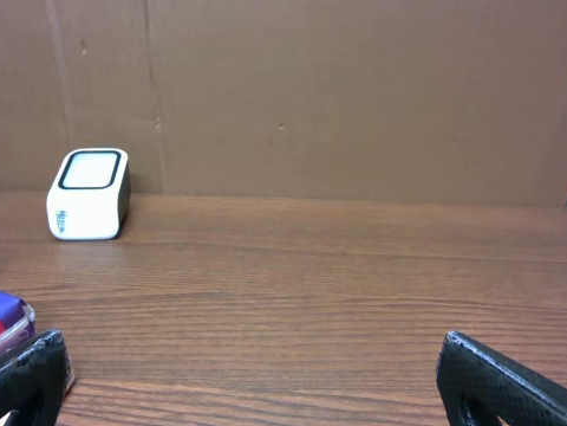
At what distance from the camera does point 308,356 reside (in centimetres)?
33.4

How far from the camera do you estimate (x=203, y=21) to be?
52.7 centimetres

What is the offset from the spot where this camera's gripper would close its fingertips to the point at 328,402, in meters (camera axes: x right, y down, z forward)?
(0.042, 0.110, 0.200)

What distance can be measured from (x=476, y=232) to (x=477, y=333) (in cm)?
22.6

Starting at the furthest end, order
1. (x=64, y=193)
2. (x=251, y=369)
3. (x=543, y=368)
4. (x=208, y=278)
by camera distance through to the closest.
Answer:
1. (x=64, y=193)
2. (x=208, y=278)
3. (x=543, y=368)
4. (x=251, y=369)

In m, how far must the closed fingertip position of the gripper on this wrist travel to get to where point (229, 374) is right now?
0.239

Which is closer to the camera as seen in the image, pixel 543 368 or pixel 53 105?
pixel 543 368

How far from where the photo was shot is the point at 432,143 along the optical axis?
61.3cm

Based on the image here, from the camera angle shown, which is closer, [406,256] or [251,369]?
[251,369]

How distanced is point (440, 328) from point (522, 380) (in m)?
0.337

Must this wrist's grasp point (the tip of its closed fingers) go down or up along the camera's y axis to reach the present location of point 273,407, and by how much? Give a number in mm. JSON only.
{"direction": "down", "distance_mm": 111}

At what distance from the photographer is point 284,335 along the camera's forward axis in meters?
0.356

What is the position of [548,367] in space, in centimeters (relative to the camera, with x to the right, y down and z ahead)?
(22.6, 13.2, 34.6)

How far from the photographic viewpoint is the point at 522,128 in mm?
607

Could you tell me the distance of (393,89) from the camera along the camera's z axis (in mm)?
575

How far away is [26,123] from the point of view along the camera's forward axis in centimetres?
57.8

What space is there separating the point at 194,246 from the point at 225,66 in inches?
10.50

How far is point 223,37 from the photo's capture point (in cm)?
53.6

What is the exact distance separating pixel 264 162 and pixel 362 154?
15.5 centimetres

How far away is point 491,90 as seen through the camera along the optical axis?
0.581 metres

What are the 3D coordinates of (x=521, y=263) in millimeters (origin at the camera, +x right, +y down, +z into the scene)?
(292, 62, 497)

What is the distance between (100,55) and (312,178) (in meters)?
0.372

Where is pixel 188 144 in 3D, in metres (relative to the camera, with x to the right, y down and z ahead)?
(-0.153, -0.109, 0.602)

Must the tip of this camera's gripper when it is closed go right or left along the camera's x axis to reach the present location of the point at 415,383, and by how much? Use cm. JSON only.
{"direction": "right", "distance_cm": 11.4}

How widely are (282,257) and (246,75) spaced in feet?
0.904

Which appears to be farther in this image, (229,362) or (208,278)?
(208,278)

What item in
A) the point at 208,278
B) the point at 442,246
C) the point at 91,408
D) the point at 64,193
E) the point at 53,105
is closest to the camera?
the point at 91,408
